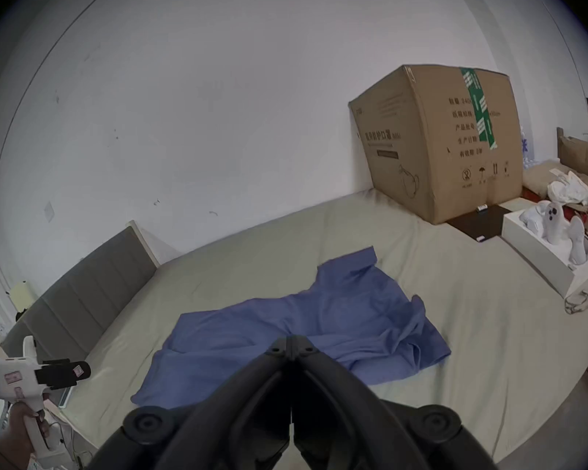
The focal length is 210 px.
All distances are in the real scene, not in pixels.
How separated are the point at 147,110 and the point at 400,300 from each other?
1.50 m

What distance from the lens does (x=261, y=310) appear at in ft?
1.52

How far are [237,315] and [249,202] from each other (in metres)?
0.79

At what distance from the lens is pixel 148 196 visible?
111.2cm

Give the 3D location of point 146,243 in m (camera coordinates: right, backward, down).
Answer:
(-1.037, -1.218, 0.039)

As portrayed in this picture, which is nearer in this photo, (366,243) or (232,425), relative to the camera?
(232,425)

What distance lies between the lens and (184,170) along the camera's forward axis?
1.07m

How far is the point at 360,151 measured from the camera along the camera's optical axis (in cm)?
106.1

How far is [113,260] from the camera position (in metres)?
0.89

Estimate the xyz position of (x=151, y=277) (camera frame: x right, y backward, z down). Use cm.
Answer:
(-95.4, -115.7, 26.7)

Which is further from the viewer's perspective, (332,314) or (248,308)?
(248,308)

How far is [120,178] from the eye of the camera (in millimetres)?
1046

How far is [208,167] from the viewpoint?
1073 mm

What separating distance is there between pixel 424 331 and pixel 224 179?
3.709 feet

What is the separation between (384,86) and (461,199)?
454 millimetres

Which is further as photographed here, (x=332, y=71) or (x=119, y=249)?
(x=119, y=249)

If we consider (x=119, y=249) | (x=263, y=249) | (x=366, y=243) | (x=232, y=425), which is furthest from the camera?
(x=119, y=249)

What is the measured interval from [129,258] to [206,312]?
0.90 meters

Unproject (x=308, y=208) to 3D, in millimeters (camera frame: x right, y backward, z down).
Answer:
(78, -1146, -149)

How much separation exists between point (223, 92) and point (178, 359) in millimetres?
1197

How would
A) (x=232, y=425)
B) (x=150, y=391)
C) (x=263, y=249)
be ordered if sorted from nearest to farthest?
1. (x=232, y=425)
2. (x=150, y=391)
3. (x=263, y=249)

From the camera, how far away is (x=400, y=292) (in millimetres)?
379

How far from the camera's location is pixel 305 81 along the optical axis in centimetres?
90.6
